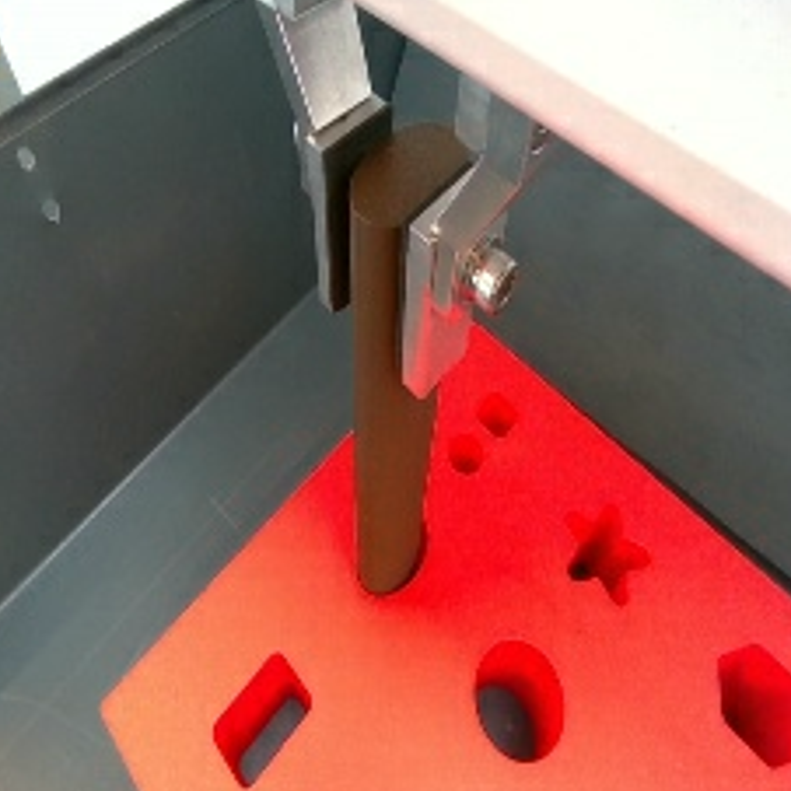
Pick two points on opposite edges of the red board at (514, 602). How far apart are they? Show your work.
Physical span ≈ 24.9 cm
Endpoints: (197, 602), (789, 602)
Span in the image = 789 - 197 = 592 px
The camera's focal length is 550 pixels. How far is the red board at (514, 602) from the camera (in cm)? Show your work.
Distance = focal length * physical span / span in the image = 550 * 24.9 / 592 = 23.1 cm
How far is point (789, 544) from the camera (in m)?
0.275
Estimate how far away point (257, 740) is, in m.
0.246
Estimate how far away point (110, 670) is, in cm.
27.0
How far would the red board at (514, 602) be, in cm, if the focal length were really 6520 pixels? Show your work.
Distance = focal length * physical span / span in the image = 6520 * 24.9 / 592 = 274.2 cm
